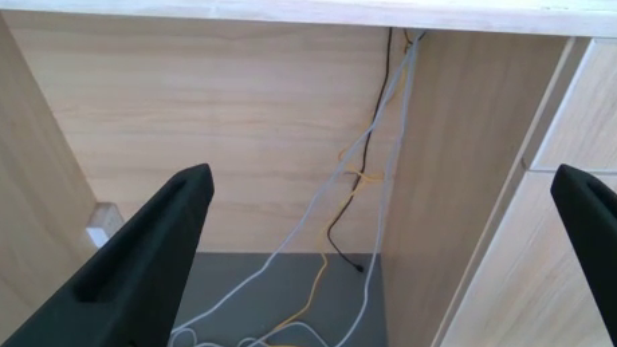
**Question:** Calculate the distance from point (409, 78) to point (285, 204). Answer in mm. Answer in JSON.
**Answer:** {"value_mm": 495}

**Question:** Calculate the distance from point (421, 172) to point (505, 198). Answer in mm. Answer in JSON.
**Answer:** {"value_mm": 390}

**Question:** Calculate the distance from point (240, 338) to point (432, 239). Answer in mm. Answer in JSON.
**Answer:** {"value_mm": 689}

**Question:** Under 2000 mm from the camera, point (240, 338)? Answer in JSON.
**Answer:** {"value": true}

